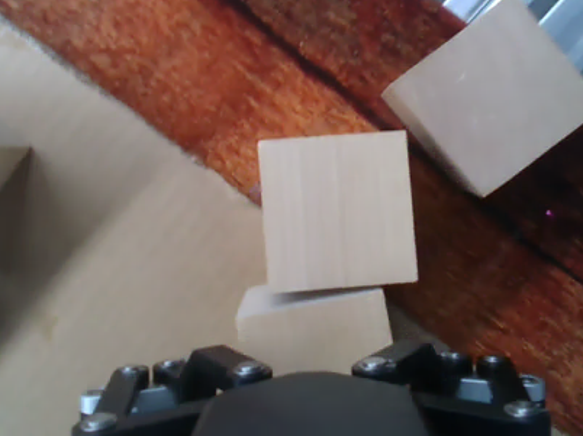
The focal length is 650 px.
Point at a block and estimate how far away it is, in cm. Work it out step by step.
Location: (337, 199)
Opposite edges: (331, 136), (343, 287)
Size in pixels = sqrt((343 - 331)**2 + (287 - 136)**2) = 151 px
True size ~ 5.9 cm
Distance from the camera = focal length * true size / size in pixels = 650 * 5.9 / 151 = 25.4 cm
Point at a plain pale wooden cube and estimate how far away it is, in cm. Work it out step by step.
Location: (495, 97)
Opposite edges: (448, 42), (536, 157)
Size in pixels = sqrt((536 - 448)**2 + (157 - 42)**2) = 145 px
True size ~ 5.6 cm
Distance from the camera = focal length * true size / size in pixels = 650 * 5.6 / 145 = 25.1 cm
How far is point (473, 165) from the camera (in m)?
0.256
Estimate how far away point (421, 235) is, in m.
0.318
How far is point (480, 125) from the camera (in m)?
0.255
